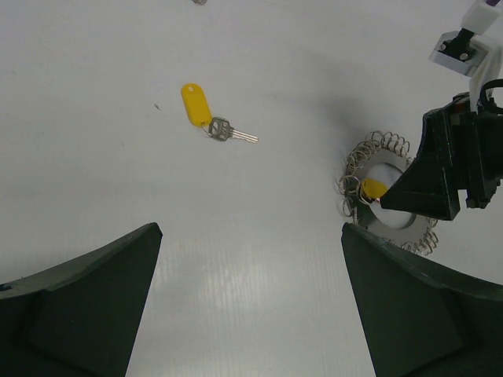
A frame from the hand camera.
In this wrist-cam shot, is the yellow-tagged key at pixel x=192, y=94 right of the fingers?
no
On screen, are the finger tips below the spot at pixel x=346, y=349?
no
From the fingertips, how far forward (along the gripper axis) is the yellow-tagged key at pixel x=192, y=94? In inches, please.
7.4 inches
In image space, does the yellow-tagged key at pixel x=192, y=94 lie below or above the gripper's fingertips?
above
